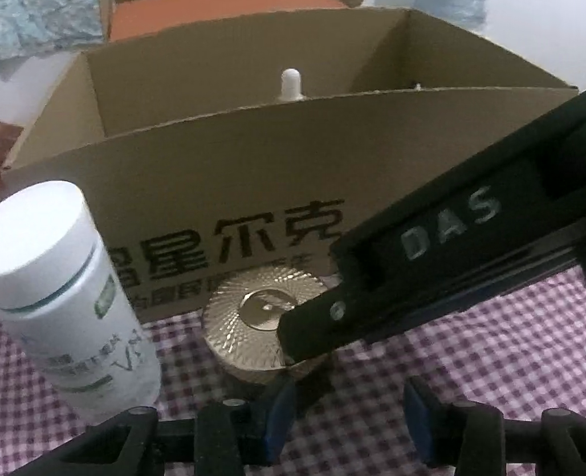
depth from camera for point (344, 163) 19.5cm
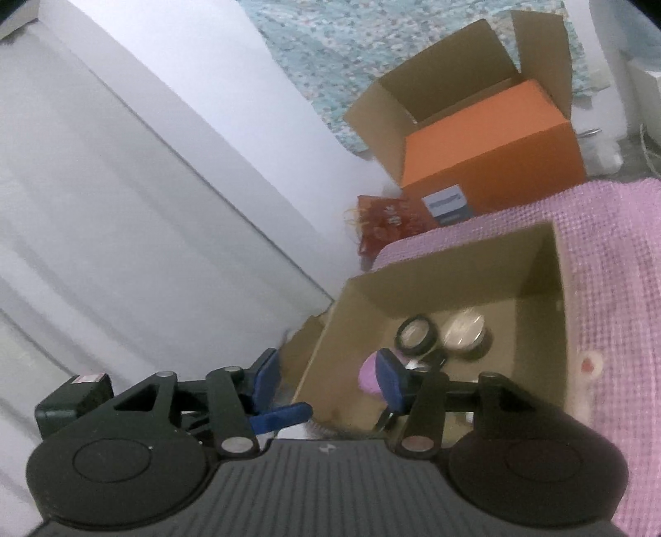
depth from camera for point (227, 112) 96.2cm
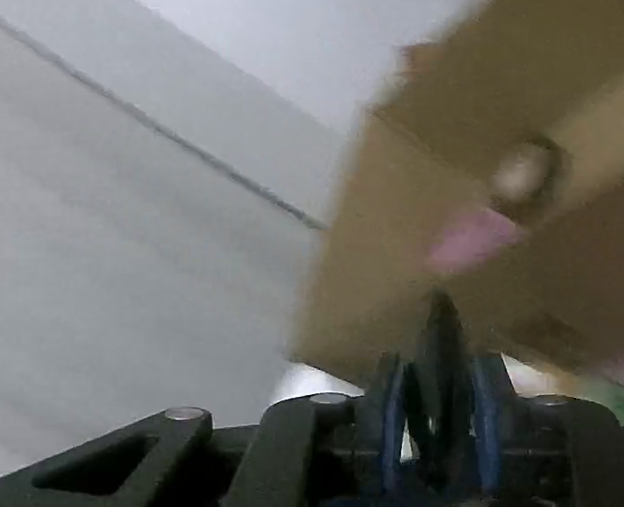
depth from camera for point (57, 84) 128.4cm
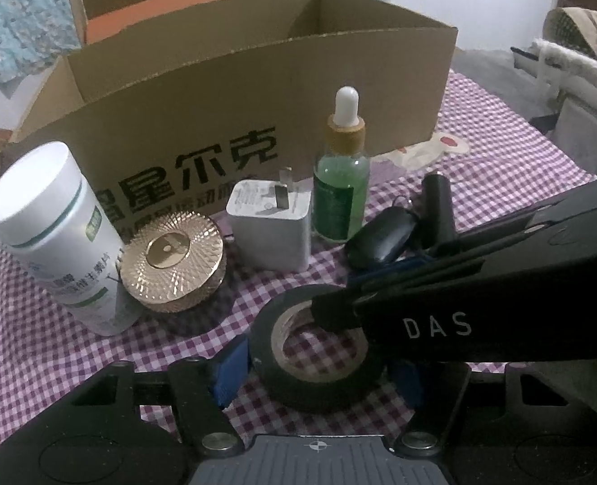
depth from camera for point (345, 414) 14.4cm
